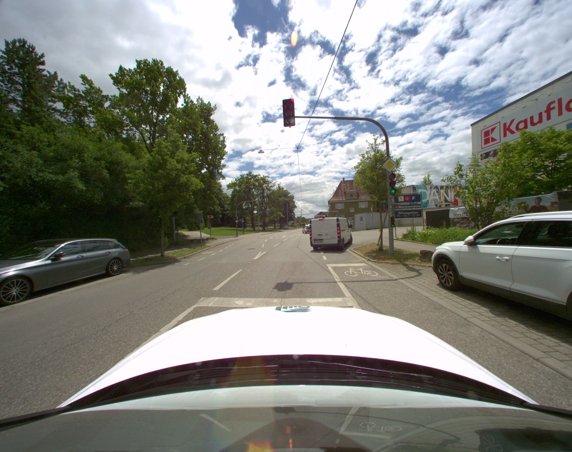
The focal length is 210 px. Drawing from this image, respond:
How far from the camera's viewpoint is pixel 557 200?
34.0ft

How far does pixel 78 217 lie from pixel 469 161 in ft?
63.8

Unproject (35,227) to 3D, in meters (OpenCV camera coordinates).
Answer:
(-10.78, 0.13, 9.07)

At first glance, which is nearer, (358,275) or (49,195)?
(358,275)

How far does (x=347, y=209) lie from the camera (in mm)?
51006

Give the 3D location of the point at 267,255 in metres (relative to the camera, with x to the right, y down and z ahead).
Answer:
(-1.16, 1.56, 11.07)

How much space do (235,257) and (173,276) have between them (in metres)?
3.95

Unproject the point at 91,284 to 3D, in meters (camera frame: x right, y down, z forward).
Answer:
(-6.38, 1.89, 6.86)

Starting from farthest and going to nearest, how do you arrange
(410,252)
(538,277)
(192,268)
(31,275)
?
(410,252) > (192,268) > (31,275) > (538,277)

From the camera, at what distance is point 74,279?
6.65m

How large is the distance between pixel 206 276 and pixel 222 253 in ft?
22.9

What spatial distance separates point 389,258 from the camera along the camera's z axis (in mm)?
8234

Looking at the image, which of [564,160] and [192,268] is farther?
[564,160]

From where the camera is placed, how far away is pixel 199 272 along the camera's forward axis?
7324 millimetres

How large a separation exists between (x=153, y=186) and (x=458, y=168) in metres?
15.7

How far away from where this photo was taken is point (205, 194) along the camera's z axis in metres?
23.1

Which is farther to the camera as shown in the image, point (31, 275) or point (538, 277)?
point (31, 275)

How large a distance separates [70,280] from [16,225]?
4.99m

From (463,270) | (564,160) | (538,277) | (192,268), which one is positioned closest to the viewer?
(538,277)

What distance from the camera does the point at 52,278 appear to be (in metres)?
5.98

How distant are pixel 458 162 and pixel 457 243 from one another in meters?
8.22

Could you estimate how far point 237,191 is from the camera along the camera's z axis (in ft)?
192

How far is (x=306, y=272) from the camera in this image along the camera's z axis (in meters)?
7.08
